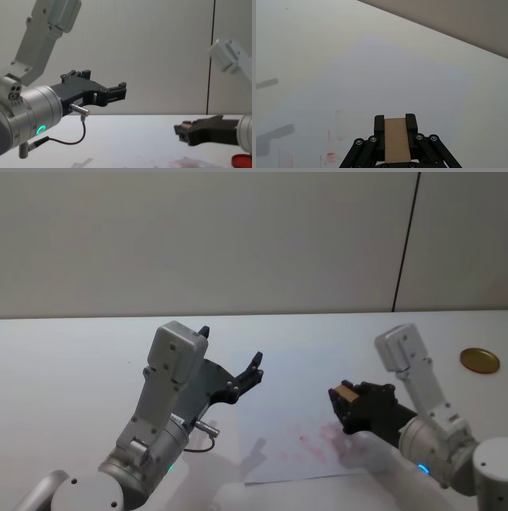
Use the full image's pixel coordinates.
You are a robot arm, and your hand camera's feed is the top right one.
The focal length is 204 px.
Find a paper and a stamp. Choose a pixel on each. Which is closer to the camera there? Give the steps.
Paper: pixel (400, 79), depth ≈ 32.7 cm
Stamp: pixel (396, 140), depth ≈ 15.4 cm
Depths: 15.4 < 32.7
Closer: stamp
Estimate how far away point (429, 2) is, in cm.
42.7
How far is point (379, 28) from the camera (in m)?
0.423
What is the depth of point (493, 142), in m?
0.265
